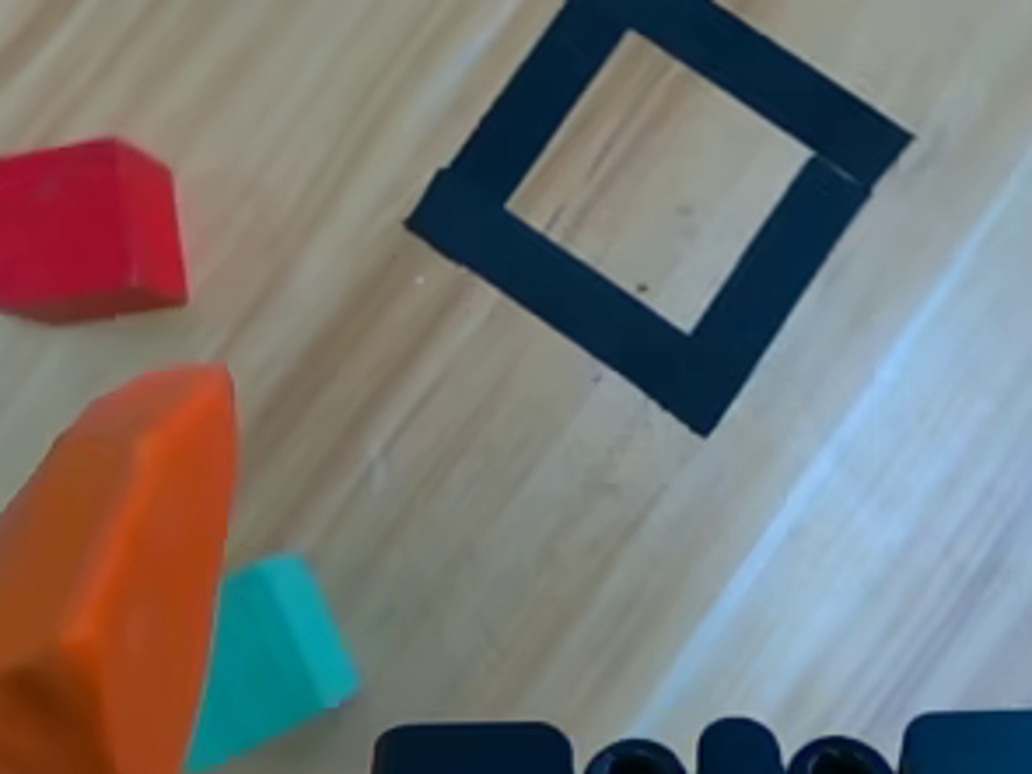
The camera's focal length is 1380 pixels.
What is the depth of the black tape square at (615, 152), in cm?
38.6
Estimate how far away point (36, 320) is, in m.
0.378
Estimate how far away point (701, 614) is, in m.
0.369
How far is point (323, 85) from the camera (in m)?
0.395
